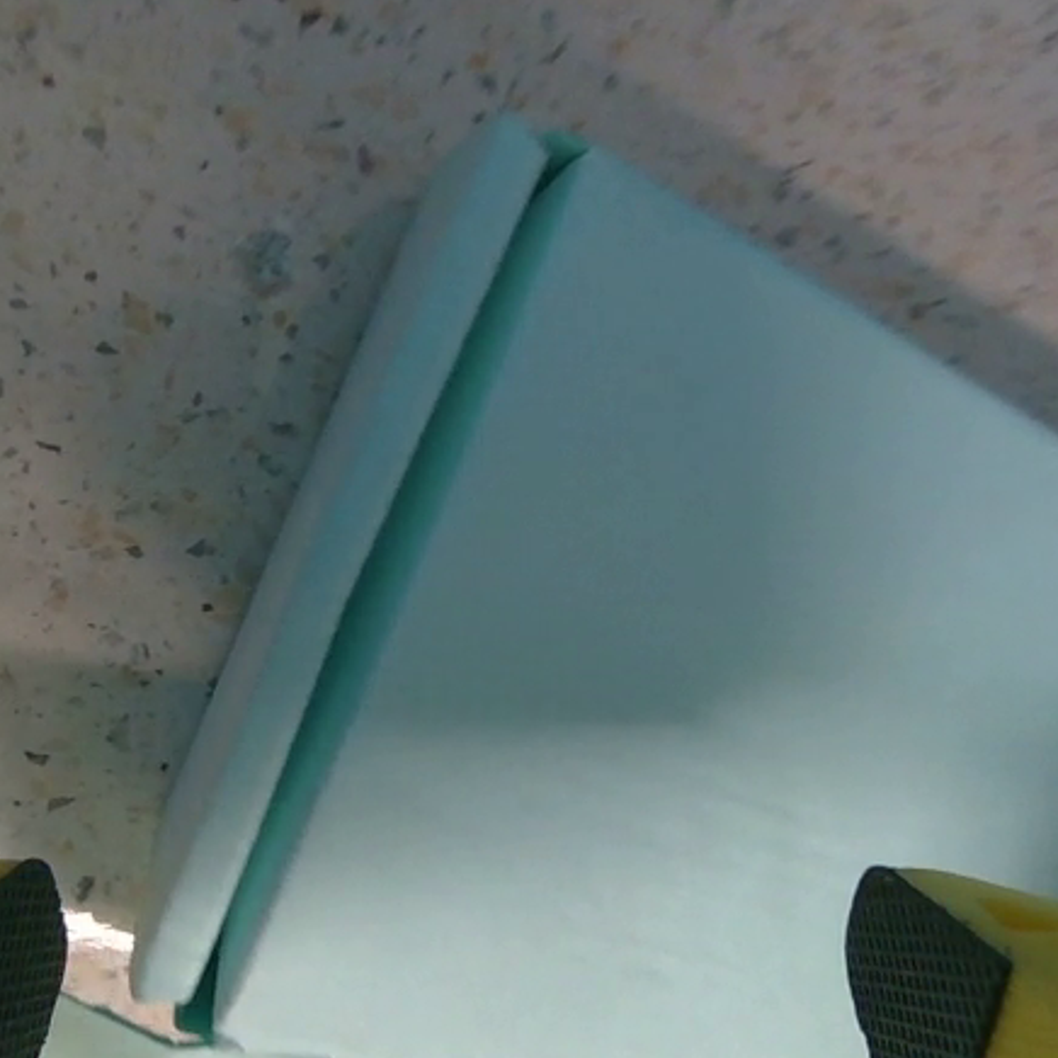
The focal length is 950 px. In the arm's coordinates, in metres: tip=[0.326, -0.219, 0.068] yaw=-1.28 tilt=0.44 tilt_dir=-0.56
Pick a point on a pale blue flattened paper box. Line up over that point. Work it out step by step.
Pale blue flattened paper box: pixel (685, 717)
Going straight down, the gripper lands at: (406, 837)
Gap right in the picture ~ 0.036 m
Gap up in the picture ~ 0.011 m
Picture right, in the arm's axes = (cos(yaw), sin(yaw)) = (cos(-1.28), sin(-1.28)) = (0.287, -0.958)
Picture up, in the arm's axes = (-sin(yaw), cos(yaw)) = (0.958, 0.287)
Move = gap right * picture right + gap up * picture up = 0.036 * (0.287, -0.958) + 0.011 * (0.958, 0.287) = (0.021, -0.031) m
Goal = tip + move = (0.326, -0.219) + (0.021, -0.031) = (0.347, -0.250) m
Length of the move = sqrt(0.021**2 + (-0.031)**2) = 0.037 m
Lined up before moving (within 0.02 m)? 0.037 >= 0.02, so no
